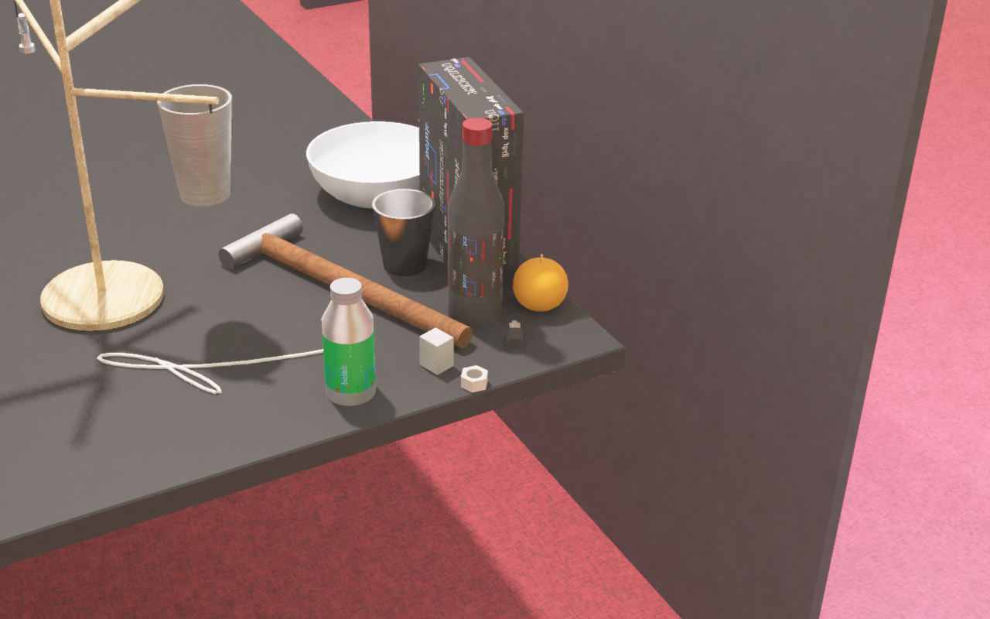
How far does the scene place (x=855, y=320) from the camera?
1.66 m

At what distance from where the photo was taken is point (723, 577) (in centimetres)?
207.9

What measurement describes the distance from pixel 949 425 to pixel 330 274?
5.282 ft

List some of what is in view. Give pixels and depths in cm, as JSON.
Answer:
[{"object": "block", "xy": [436, 350], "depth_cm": 138.9}, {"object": "hammer", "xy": [329, 271], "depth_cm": 153.2}]

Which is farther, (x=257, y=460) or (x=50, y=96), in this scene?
(x=50, y=96)

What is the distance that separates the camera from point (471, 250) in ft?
4.68

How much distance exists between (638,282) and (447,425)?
0.70m

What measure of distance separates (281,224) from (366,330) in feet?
1.13

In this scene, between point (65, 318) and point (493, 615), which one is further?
point (493, 615)

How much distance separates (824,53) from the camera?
5.196 ft

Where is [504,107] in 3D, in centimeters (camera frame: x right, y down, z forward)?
(1.0, -21.7, 145.3)

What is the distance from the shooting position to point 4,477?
125.6 centimetres

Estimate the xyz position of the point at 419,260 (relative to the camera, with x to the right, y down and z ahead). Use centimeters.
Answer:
(-8.7, -5.7, 156.3)

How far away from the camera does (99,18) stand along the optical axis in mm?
1376

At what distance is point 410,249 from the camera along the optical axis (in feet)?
5.07

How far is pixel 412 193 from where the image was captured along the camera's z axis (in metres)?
1.57

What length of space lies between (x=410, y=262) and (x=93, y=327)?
1.171 ft

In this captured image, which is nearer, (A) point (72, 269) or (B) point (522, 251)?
(A) point (72, 269)
